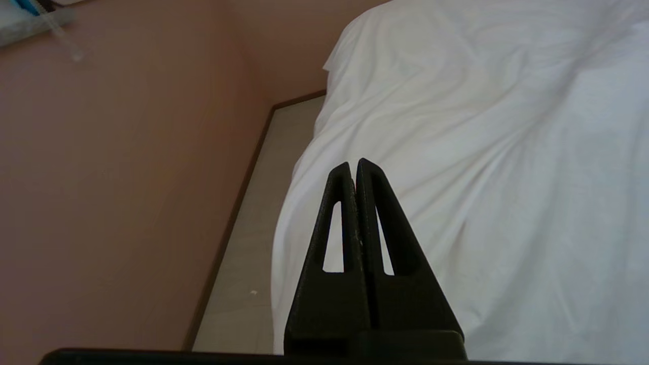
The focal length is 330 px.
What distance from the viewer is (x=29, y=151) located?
824 millimetres

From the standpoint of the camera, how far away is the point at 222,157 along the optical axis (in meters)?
1.688

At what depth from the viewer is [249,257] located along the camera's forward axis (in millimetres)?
1456

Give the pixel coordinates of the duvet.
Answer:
(481,151)

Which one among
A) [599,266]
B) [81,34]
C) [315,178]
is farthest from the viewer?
[81,34]

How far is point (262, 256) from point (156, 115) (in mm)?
717

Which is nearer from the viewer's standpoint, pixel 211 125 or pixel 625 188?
pixel 625 188

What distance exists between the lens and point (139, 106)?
1218 millimetres

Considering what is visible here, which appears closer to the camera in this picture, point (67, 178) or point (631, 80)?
point (631, 80)

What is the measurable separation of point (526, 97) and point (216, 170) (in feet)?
4.556

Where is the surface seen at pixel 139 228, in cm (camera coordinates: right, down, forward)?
(-61.6, 14.1, 109.2)

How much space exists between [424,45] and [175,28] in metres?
1.189

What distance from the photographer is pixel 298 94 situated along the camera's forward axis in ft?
8.299

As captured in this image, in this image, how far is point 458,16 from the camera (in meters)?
1.119

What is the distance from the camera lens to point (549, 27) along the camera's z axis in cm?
82.6

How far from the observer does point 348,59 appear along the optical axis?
119.5cm

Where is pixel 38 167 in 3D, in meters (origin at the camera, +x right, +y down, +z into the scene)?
(-0.732, -0.050, 0.836)

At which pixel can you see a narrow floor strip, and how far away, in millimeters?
[254, 228], 1592 millimeters

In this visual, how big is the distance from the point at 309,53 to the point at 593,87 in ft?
7.137
